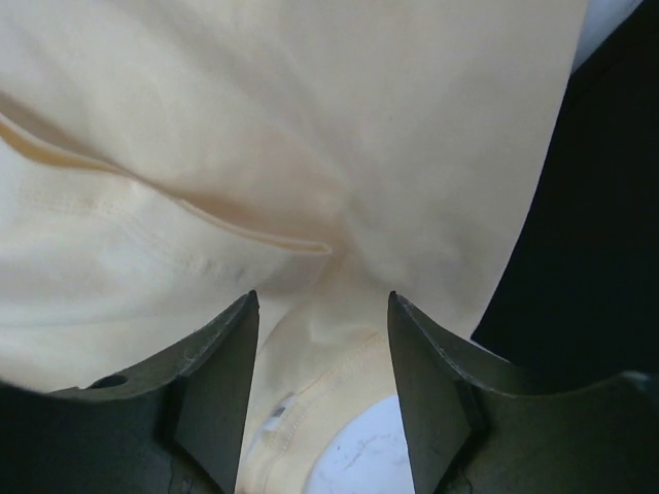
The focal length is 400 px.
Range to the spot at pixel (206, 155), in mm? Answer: 155 millimetres
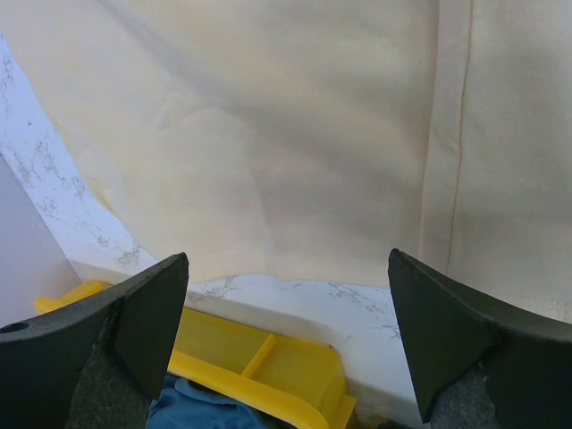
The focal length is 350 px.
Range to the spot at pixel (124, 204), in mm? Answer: 301 millimetres
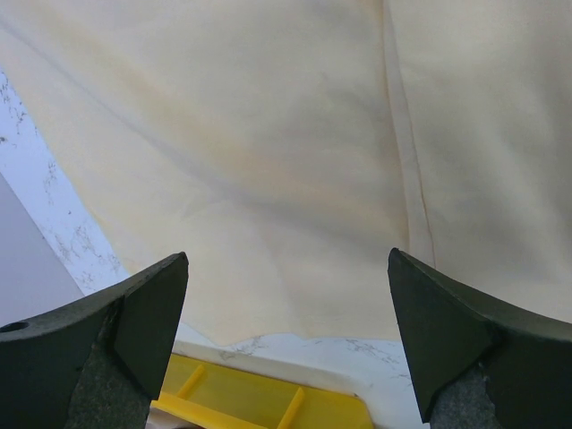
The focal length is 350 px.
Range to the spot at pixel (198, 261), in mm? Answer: 286 millimetres
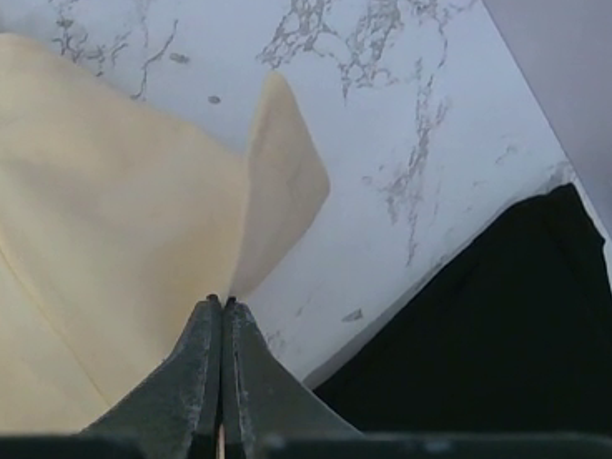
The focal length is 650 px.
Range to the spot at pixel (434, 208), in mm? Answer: 391 millimetres
